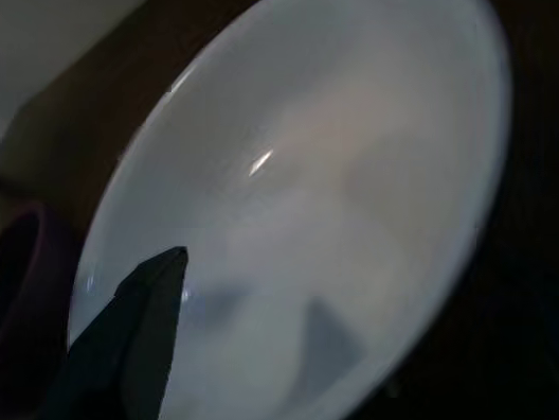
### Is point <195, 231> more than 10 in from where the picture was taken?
no

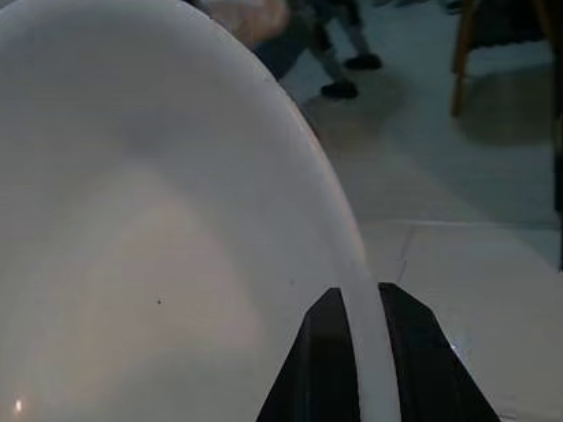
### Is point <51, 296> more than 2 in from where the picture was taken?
yes

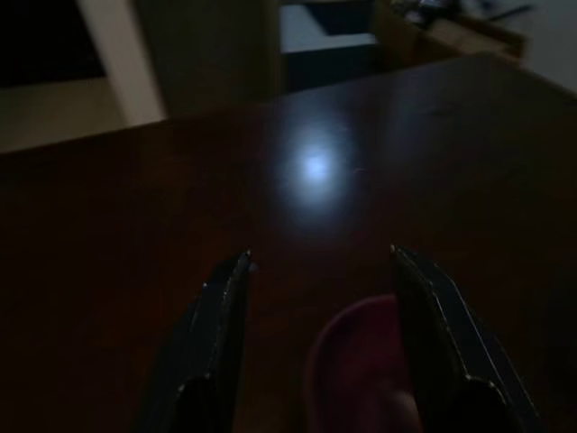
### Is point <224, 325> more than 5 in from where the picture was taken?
no

